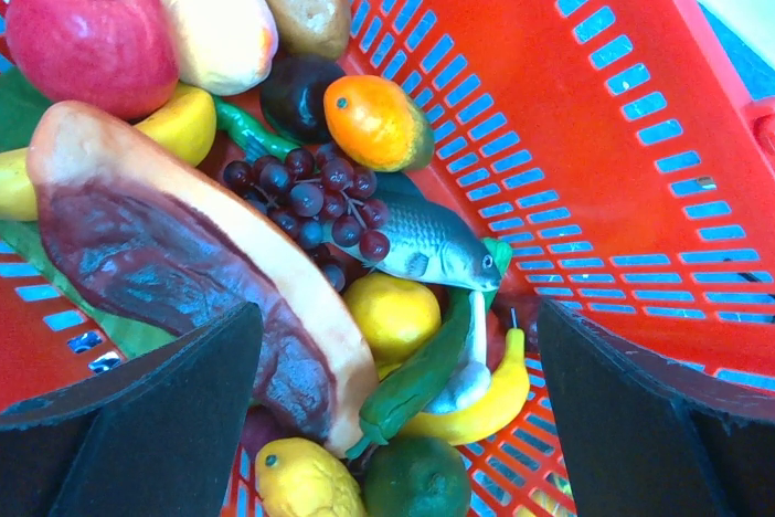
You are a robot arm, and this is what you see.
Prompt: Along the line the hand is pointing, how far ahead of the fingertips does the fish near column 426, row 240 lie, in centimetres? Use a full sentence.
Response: Only counting the approach direction, the fish near column 426, row 240 is forward of the fingertip plane by 14.1 cm.

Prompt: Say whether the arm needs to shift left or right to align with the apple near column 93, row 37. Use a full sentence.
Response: Horizontally, the apple near column 93, row 37 is offset from the gripper to the left.

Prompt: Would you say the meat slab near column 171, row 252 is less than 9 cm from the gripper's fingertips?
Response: no

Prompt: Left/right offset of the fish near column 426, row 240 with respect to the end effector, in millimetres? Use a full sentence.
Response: With respect to the gripper tips, the lateral displacement of the fish near column 426, row 240 is 19 mm right.

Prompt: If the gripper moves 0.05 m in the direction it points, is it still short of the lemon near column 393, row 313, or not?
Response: yes

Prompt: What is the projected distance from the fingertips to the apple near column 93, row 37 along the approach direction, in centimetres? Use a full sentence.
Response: The remaining forward travel before the fingers are even with the apple near column 93, row 37 is 14.0 cm.

